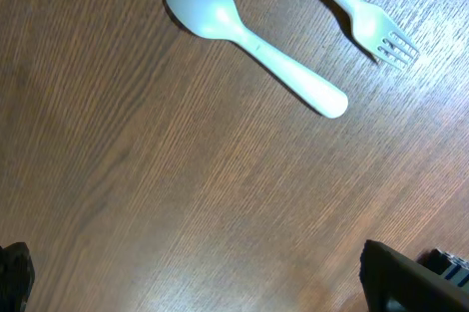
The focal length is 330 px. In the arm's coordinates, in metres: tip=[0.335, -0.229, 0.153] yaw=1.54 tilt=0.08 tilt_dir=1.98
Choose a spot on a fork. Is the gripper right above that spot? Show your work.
Fork: at (367, 9)
Spot straight below the gripper: (173, 106)
Error right in the image ≈ 0.132 m
Error up in the image ≈ 0.069 m
Image right, in the arm's axes = (cos(yaw), sin(yaw)) = (cos(1.54), sin(1.54)) = (0.031, 1.000)
Image up, in the arm's axes = (-sin(yaw), cos(yaw)) = (-1.000, 0.031)
Move = error right × image right + error up × image up = 0.132 × (0.031, 1.000) + 0.069 × (-1.000, 0.031) = (-0.065, 0.134) m
New position = tip + move = (0.335, -0.229) + (-0.065, 0.134) = (0.270, -0.095) m
Length of the move = √((-0.065)² + 0.134²) = 0.149 m
Lined up (within 0.02 m)? 0.149 ≥ 0.02, so no
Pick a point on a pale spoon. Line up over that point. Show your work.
Pale spoon: at (251, 38)
Spot straight below the gripper: (173, 106)
Error right in the image ≈ 0.054 m
Error up in the image ≈ 0.050 m
Image right, in the arm's axes = (cos(yaw), sin(yaw)) = (cos(1.54), sin(1.54)) = (0.031, 1.000)
Image up, in the arm's axes = (-sin(yaw), cos(yaw)) = (-1.000, 0.031)
Move = error right × image right + error up × image up = 0.054 × (0.031, 1.000) + 0.050 × (-1.000, 0.031) = (-0.048, 0.056) m
New position = tip + move = (0.335, -0.229) + (-0.048, 0.056) = (0.287, -0.173) m
Length of the move = √((-0.048)² + 0.056²) = 0.074 m
Lined up already (within 0.02 m)? 0.074 ≥ 0.02, so no
